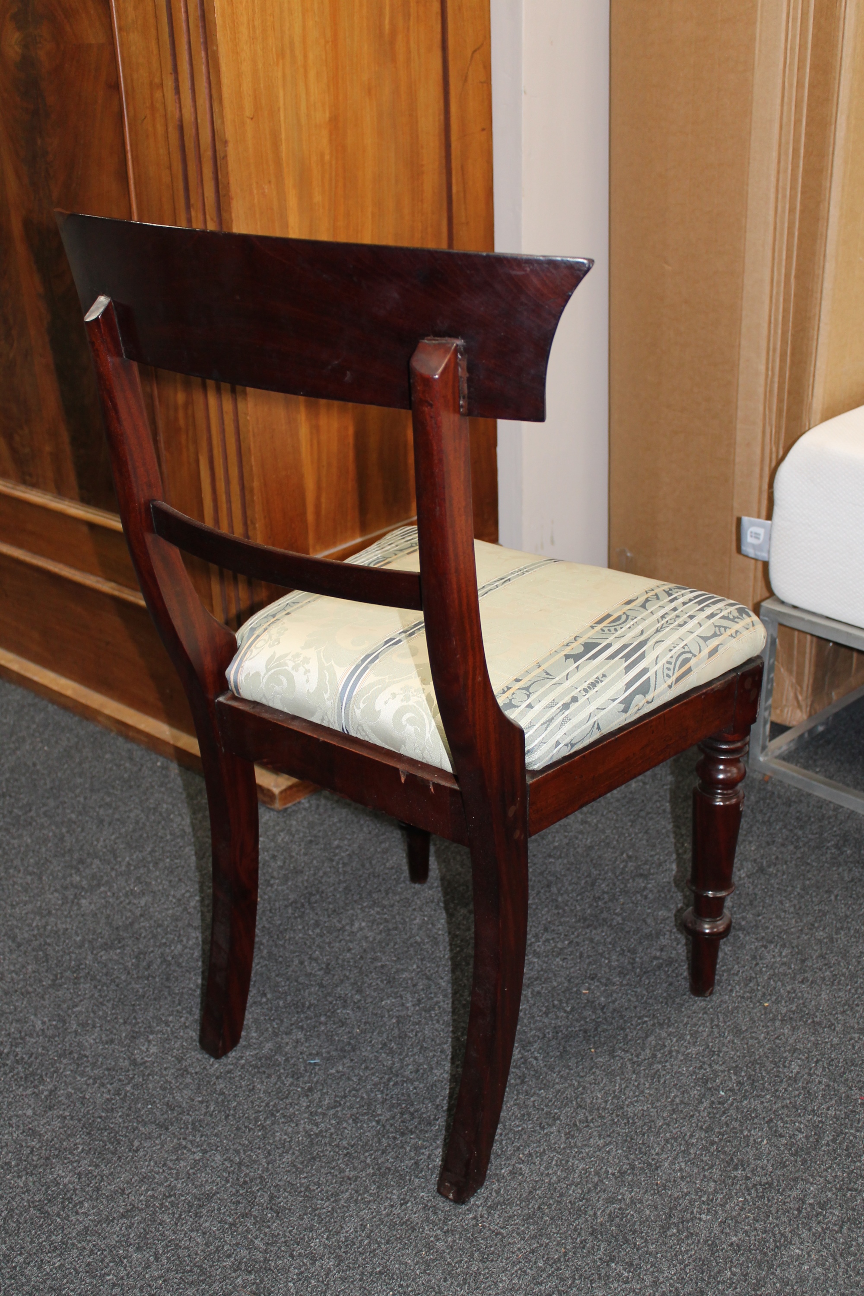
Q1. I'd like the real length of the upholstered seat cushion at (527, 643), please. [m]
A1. around 0.537 metres

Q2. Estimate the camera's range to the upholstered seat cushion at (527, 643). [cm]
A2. around 180.9 centimetres

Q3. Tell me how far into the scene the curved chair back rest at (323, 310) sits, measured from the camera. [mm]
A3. around 1521 millimetres

